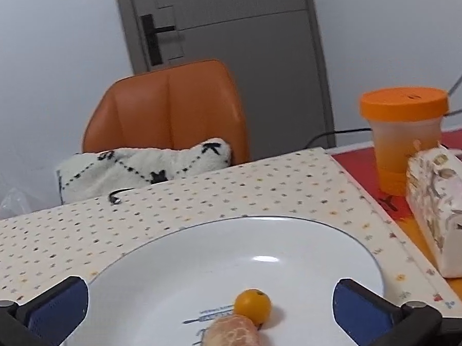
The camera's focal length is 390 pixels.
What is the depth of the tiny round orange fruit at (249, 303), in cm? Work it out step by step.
Real size: about 2.5 cm
Opposite edges: (237, 296), (269, 316)
Size in the image = sqrt((269 - 237)^2 + (316 - 296)^2) = 38 px
Depth = focal length * real size / size in the image = 390 * 2.5 / 38 = 25.7 cm
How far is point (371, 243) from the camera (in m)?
0.305
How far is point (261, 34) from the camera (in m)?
1.663
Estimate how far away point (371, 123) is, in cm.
38.8
